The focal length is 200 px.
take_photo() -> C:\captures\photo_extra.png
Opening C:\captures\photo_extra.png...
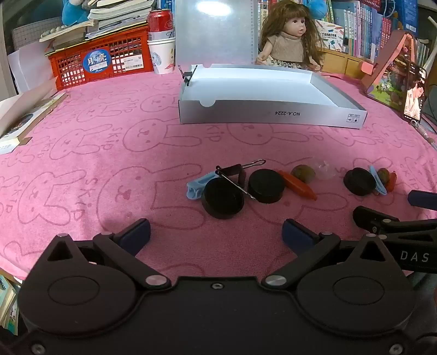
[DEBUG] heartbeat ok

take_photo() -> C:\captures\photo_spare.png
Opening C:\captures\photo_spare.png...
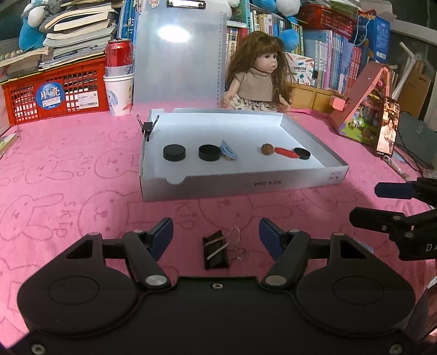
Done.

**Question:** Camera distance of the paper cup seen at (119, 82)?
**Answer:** ~38.4 centimetres

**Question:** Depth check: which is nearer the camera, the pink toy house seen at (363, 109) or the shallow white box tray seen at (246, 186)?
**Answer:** the shallow white box tray

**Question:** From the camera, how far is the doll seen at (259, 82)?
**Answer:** ~47.9 centimetres

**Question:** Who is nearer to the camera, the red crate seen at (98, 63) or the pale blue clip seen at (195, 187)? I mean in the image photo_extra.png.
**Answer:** the pale blue clip

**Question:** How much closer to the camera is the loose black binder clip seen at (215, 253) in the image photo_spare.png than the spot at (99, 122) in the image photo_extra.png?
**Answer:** 12.2 centimetres

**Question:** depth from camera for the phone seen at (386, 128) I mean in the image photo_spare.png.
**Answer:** ~39.8 centimetres

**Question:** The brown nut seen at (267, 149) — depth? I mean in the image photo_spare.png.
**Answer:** ~32.7 centimetres

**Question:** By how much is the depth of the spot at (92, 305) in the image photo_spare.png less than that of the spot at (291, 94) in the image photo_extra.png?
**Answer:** 32.4 centimetres

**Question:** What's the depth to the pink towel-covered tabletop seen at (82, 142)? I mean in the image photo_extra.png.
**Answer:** ~24.8 centimetres

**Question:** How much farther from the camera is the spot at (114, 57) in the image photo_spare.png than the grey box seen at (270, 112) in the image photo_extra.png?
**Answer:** 8.3 centimetres

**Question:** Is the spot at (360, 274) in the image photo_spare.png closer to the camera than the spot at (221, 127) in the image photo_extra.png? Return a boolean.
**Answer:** true

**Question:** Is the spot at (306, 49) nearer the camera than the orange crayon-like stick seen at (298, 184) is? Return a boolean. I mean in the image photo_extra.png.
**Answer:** false

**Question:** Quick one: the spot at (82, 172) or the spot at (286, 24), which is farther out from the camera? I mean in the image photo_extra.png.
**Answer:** the spot at (286, 24)

